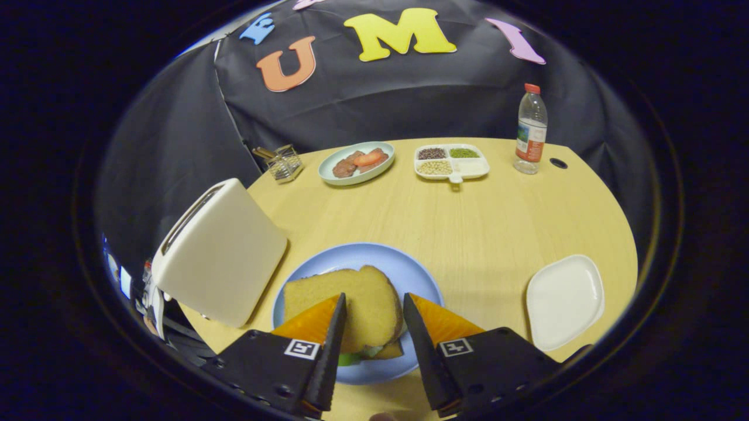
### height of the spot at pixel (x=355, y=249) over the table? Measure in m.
Its height is 0.019 m.

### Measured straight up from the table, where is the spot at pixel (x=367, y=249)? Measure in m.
It's 0.018 m up.

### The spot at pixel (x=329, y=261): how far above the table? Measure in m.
Its height is 0.016 m.

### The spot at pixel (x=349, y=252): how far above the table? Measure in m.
It's 0.017 m up.

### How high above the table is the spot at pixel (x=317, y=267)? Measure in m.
Its height is 0.018 m.

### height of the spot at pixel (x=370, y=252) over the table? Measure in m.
Its height is 0.015 m.

